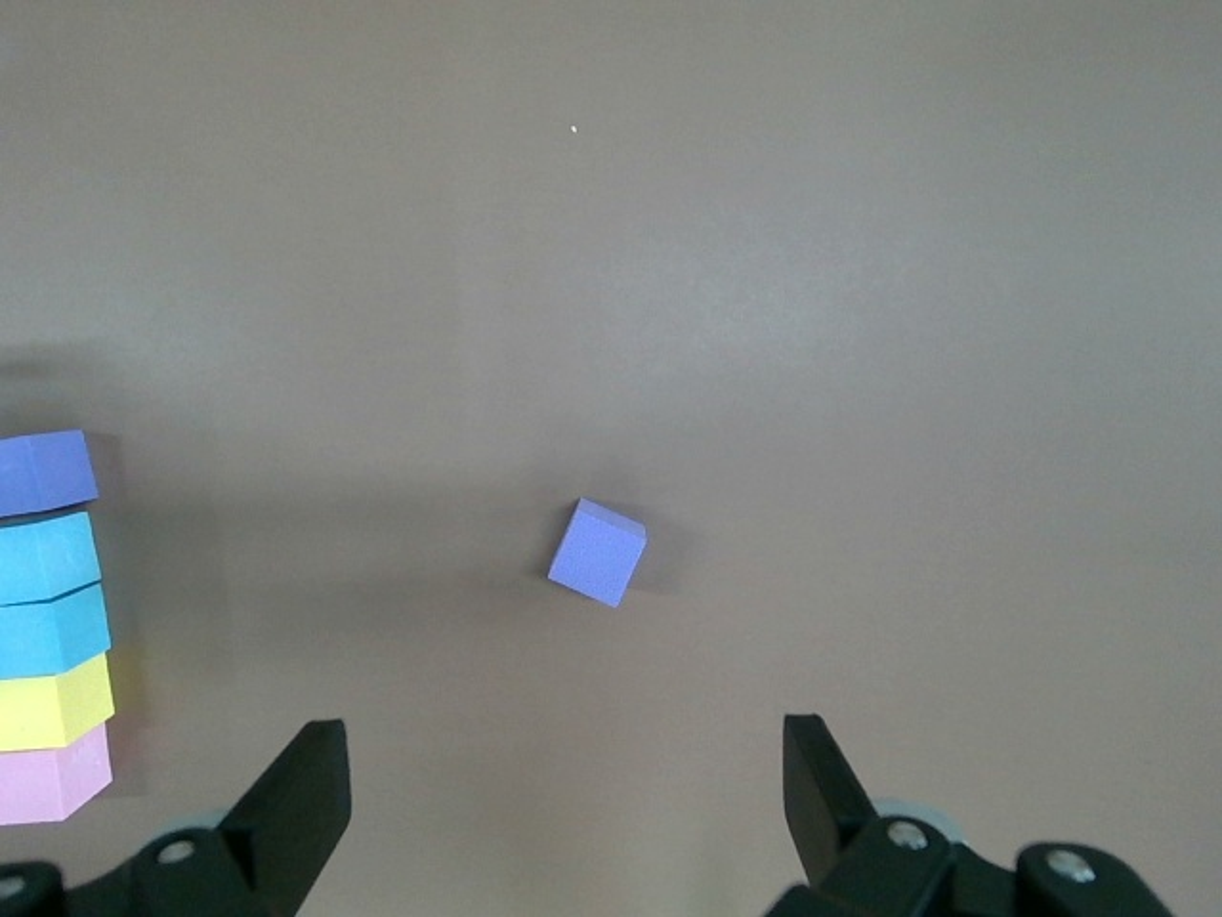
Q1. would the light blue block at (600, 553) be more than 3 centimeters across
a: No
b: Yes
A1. b

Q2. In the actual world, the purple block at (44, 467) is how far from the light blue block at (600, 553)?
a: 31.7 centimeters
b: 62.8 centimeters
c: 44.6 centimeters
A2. c

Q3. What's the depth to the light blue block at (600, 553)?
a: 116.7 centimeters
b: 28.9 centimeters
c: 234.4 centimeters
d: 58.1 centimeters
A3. d

